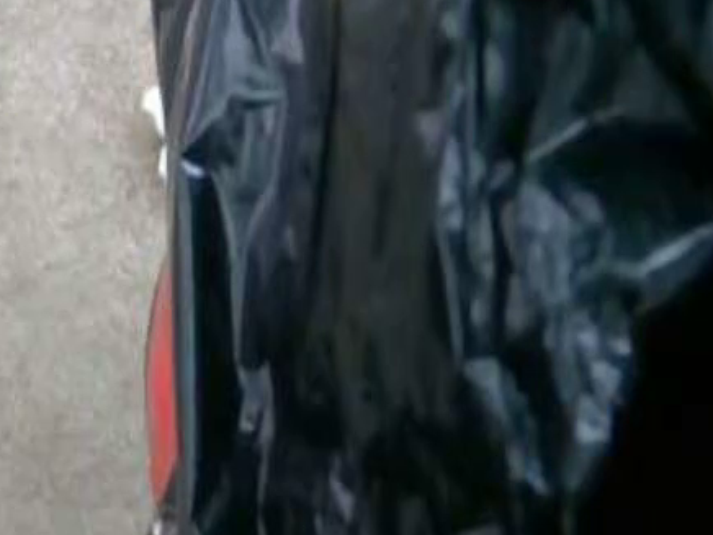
Check whether the distance from the camera to the crinkly black bag near (440, 267) exceeds 3 cm. (Y/N) -> Y.
Relative to the camera, is the surface at (18, 125) nearer than the surface at (208, 478)? (Y/N) -> N.
please estimate depth for the surface at (381, 388)
Round it. -> 7 cm.
Say whether the surface at (432, 521) is located less than 2.9 cm from the camera that shot this. (Y/N) -> N.
Camera-to-surface at (468, 36) range? Round it. -> 7 cm.
Checking: how far is the surface at (520, 421) from my camera right now? Round it. -> 7 cm.
